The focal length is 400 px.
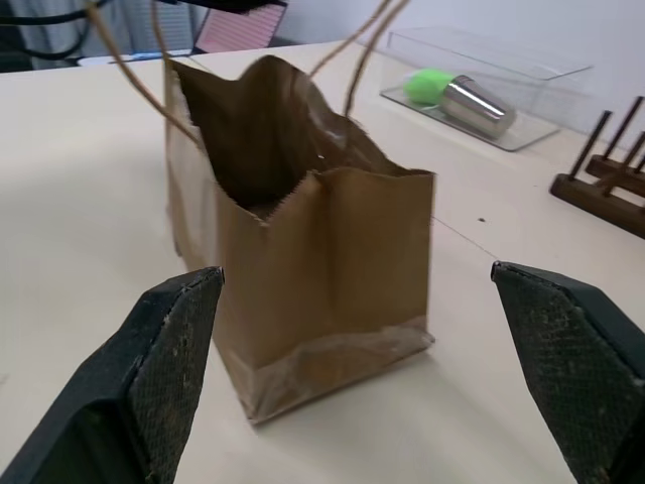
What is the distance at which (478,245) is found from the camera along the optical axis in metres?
0.35

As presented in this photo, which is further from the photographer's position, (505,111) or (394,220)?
(505,111)

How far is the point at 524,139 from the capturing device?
537 mm

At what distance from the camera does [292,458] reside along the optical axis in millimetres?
191

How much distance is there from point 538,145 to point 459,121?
0.11 metres

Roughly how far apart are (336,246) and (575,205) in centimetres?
37.0

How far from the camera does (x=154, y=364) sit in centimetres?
6.4

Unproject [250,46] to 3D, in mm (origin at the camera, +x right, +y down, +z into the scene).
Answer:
(-160, -452, 910)

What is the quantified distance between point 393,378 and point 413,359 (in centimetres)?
2.0

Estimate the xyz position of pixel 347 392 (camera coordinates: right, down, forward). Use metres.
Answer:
(0.016, 0.084, 0.221)

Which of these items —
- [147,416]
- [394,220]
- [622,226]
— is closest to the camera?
[147,416]

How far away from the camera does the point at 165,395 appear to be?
67mm

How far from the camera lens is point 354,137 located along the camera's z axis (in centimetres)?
22.0

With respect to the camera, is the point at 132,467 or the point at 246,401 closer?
the point at 132,467

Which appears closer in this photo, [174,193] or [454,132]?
[174,193]

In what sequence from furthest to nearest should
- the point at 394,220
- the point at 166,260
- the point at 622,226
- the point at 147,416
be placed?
the point at 622,226 > the point at 166,260 > the point at 394,220 > the point at 147,416

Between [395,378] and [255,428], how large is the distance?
8.5 centimetres

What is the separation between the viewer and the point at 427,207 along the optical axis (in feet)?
0.60

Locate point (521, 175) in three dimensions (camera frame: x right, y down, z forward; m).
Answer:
(0.241, -0.079, 0.470)

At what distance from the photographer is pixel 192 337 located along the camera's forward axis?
0.08m

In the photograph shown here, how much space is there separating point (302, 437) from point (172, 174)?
0.16 metres

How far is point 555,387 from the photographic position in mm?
76

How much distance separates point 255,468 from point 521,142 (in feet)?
1.70
